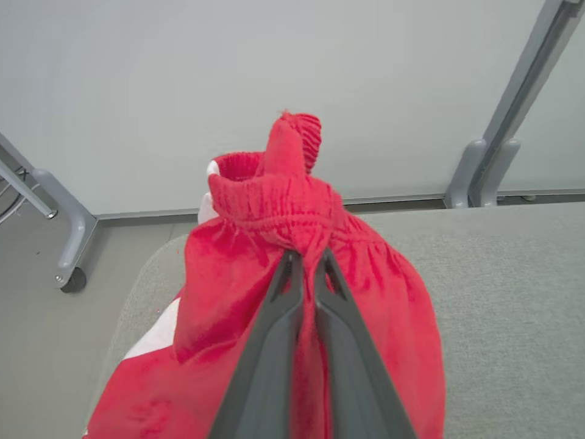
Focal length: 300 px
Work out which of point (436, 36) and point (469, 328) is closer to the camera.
point (469, 328)
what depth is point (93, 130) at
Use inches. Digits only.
22.8
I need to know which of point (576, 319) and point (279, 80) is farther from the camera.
point (279, 80)
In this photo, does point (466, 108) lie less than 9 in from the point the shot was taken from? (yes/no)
no
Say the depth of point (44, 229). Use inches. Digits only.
36.2
